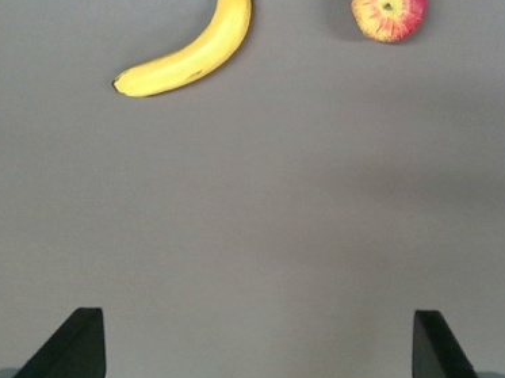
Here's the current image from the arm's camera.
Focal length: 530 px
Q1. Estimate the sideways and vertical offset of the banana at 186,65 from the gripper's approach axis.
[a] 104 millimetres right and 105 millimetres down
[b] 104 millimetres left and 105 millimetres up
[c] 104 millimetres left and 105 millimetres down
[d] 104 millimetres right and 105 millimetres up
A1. [b] 104 millimetres left and 105 millimetres up

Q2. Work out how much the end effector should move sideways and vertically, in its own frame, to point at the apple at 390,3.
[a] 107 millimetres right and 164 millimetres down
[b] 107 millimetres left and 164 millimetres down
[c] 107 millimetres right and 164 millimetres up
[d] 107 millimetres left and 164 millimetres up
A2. [c] 107 millimetres right and 164 millimetres up

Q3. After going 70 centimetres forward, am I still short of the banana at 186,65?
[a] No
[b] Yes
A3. [a] No

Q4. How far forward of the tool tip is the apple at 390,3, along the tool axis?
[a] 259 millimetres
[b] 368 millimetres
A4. [b] 368 millimetres

